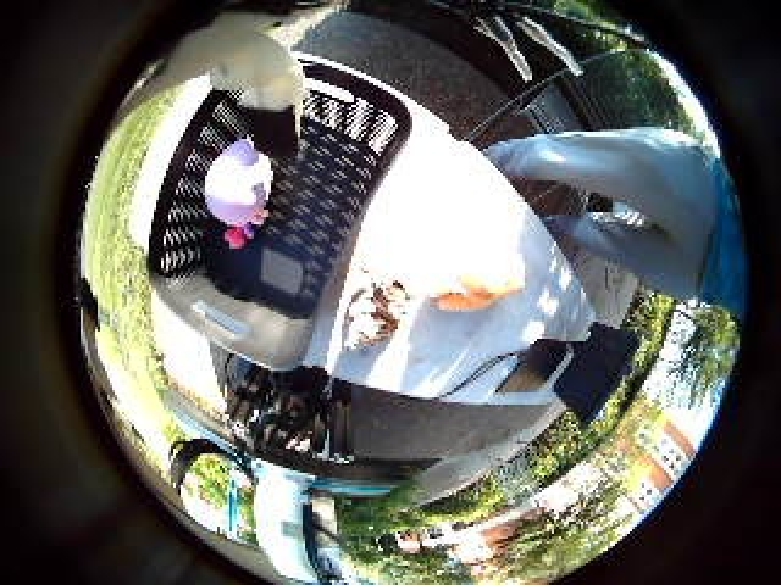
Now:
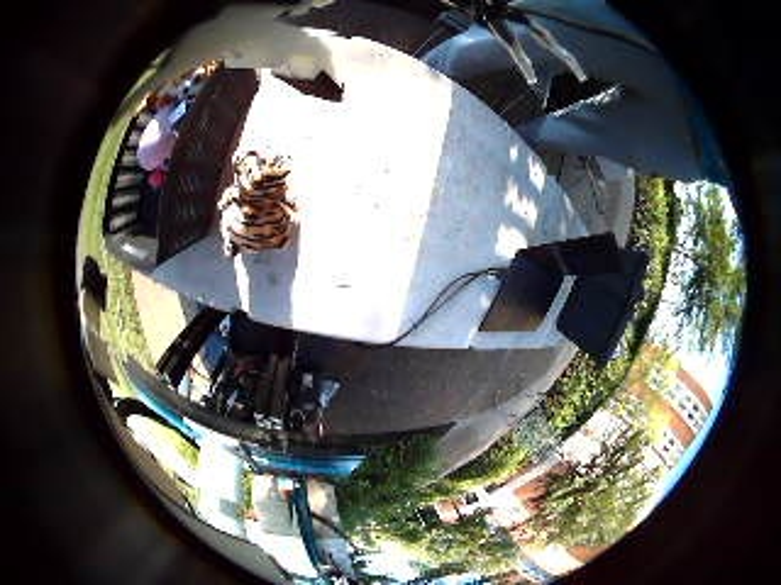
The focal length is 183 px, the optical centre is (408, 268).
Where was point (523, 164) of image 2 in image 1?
[557, 272]
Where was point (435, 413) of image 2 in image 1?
[425, 448]
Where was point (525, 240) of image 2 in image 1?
[545, 329]
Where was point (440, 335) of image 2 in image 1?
[469, 394]
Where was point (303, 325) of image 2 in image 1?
[375, 383]
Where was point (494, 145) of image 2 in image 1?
[541, 261]
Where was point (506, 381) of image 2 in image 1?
[496, 427]
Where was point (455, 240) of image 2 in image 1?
[498, 332]
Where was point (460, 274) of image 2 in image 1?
[494, 355]
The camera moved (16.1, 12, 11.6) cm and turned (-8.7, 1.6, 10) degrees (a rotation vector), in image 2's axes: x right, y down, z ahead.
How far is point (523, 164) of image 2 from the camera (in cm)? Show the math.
Same point in image 1: (557, 272)
Lens distortion: too large to triangulate
Depth by eye ≈ 36.9 cm
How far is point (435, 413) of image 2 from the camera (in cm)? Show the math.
Same point in image 1: (425, 448)
Lens distortion: too large to triangulate
Depth by eye ≈ 148.2 cm
